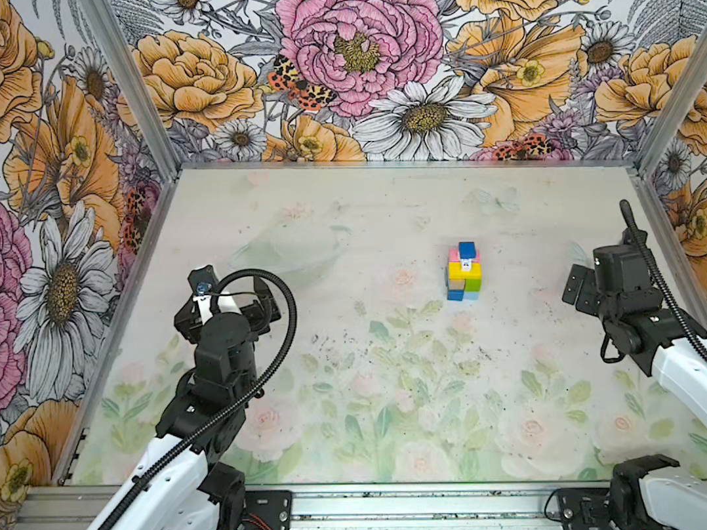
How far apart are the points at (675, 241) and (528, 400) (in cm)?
56.6
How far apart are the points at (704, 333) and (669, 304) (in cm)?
6.7
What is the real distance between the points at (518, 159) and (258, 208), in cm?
66.2
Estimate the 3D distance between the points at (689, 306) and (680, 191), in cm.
28.1
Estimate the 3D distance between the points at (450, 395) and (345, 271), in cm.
32.8
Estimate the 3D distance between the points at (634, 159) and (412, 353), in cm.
78.8
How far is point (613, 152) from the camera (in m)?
1.266
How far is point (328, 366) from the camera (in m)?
0.912
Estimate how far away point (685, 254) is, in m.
1.130
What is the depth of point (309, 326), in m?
0.966
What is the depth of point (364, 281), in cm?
102.8
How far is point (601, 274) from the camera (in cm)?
67.8
